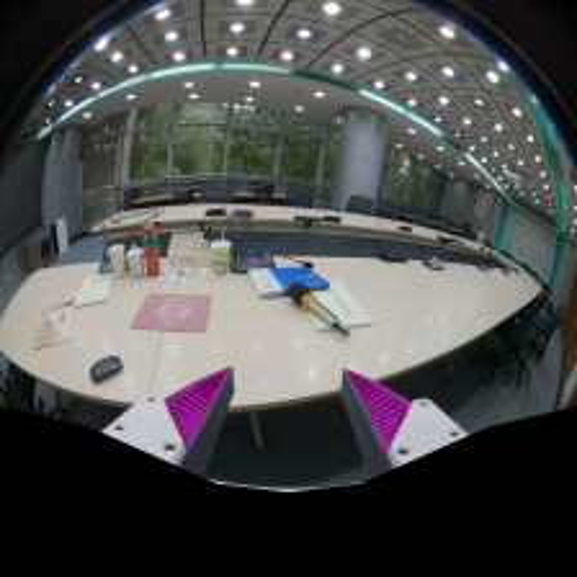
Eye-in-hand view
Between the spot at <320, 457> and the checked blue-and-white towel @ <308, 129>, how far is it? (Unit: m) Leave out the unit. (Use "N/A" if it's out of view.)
N/A
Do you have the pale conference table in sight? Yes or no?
Yes.
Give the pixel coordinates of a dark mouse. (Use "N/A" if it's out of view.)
<106, 369>
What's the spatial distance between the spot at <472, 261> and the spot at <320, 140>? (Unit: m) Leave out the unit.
5.80
